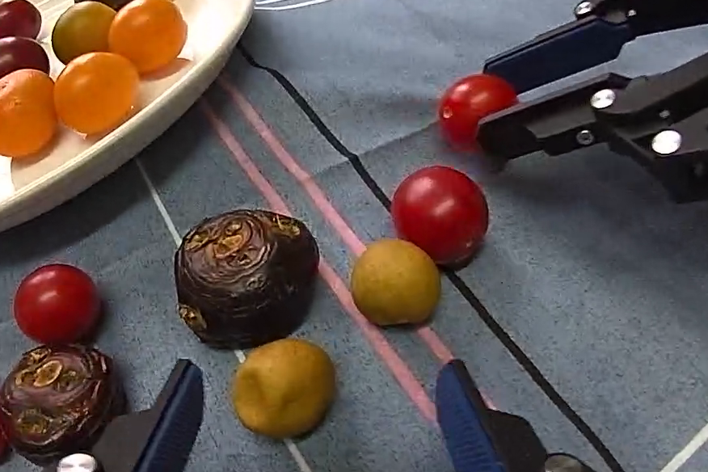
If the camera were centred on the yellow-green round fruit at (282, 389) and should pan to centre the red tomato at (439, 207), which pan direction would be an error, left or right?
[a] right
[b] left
b
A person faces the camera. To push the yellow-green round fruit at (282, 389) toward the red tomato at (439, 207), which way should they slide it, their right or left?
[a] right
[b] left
b
